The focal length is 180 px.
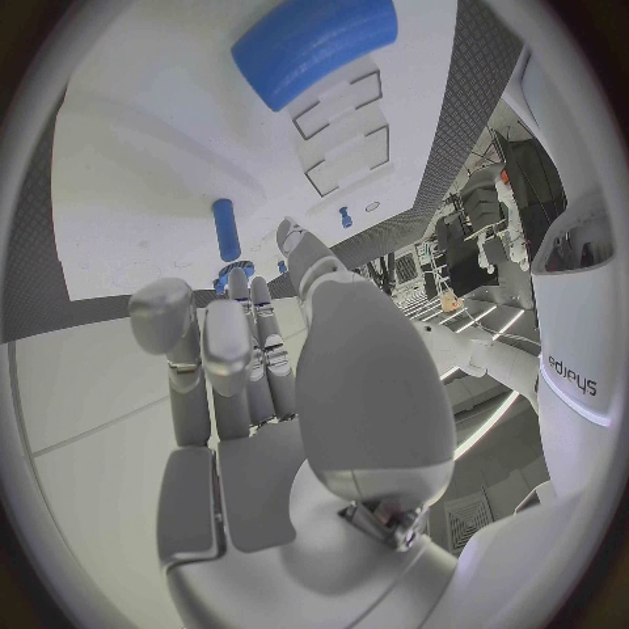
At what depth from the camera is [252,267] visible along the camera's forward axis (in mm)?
273

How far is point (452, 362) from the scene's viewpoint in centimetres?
36.0

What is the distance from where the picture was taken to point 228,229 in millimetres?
117
